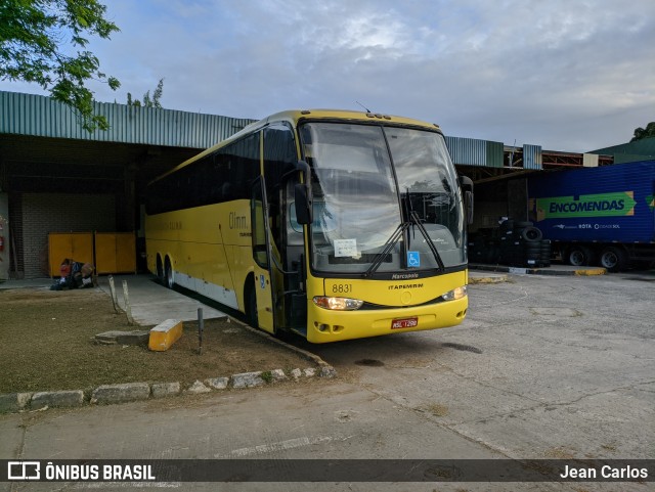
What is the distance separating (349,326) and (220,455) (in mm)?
2587

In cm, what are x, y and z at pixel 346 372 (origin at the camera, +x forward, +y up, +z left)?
(655, -168, -25)

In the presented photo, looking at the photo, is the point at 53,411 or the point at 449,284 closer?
the point at 53,411

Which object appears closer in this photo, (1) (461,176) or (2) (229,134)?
(1) (461,176)

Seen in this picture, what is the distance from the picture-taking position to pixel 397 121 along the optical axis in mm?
7273

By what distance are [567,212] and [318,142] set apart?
18.1 meters

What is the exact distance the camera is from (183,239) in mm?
12875

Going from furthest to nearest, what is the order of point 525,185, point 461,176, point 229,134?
point 525,185 → point 229,134 → point 461,176

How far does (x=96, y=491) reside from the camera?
3.60 m

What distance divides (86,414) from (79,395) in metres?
0.34

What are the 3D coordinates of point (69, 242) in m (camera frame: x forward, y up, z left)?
(18.61, 0.12, 9.72)

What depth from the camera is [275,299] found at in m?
7.29

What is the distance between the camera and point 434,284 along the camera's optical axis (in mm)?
6809

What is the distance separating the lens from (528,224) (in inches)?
794

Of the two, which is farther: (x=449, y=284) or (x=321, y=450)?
(x=449, y=284)

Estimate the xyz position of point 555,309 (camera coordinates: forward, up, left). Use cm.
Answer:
(1134, -145, -522)

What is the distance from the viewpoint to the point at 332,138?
22.2 ft

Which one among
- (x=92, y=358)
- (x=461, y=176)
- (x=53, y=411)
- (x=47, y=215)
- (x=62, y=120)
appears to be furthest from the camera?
(x=47, y=215)

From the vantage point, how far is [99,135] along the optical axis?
13.9m

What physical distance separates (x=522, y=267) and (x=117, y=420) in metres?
18.3

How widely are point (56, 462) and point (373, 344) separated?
4981 mm

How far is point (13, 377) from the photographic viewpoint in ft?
18.8

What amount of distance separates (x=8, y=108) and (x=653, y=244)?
70.1 feet
